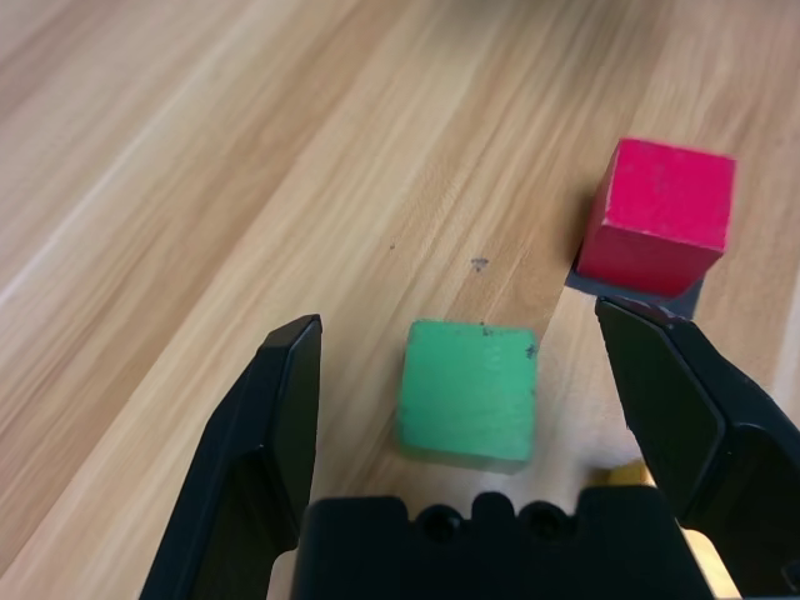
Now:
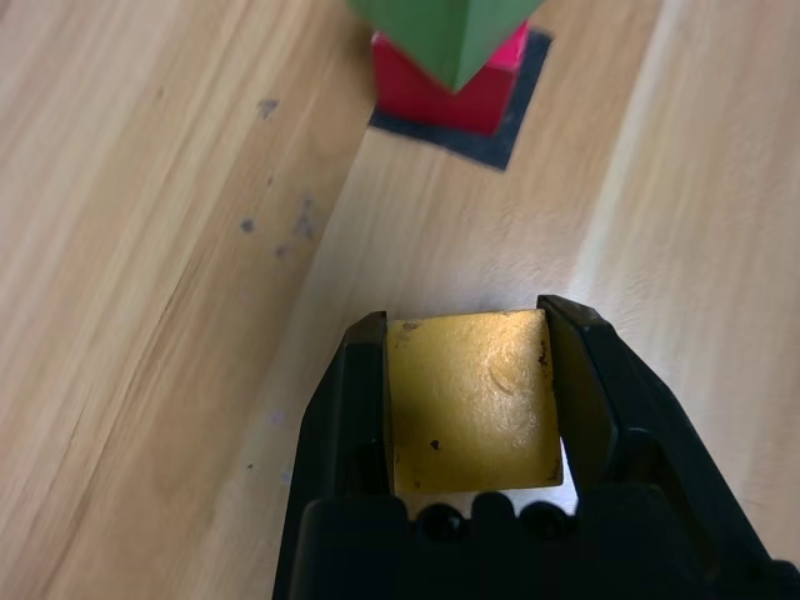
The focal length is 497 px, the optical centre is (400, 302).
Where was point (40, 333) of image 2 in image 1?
hidden
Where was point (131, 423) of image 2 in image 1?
hidden
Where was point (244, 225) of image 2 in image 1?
hidden
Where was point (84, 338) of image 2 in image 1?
hidden
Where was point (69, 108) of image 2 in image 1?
[319, 254]
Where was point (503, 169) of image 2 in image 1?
hidden
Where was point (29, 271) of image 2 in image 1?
hidden
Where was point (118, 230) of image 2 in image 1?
[350, 353]
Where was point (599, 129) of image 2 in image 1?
[771, 299]
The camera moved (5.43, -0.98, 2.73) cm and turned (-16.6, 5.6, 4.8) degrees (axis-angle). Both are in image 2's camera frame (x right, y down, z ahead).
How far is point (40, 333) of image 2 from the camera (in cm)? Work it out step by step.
Match in image 1: hidden, so can't triangulate
Estimated depth: about 16.0 cm
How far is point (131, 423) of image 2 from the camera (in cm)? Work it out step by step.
Match in image 1: hidden, so can't triangulate
Estimated depth: about 15.6 cm
